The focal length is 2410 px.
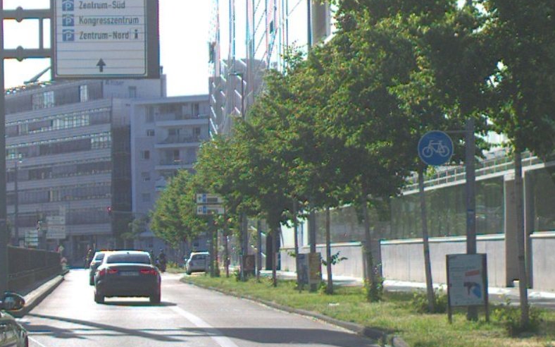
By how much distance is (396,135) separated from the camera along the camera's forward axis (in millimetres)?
44805

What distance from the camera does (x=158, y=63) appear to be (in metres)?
56.6

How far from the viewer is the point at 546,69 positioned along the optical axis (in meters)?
34.3

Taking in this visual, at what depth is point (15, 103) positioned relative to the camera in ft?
165

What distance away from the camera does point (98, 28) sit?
56.5m

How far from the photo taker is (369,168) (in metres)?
54.6

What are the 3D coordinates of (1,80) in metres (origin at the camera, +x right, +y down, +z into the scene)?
(-5.82, -1.97, 50.92)

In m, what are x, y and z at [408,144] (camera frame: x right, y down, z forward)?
(2.48, -0.53, 46.05)

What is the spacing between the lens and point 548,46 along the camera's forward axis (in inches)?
1346

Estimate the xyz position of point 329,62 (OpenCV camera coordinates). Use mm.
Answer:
(1394, -2949, 65005)

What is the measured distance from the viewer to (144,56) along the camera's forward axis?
5656 centimetres

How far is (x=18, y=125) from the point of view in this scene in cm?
5021
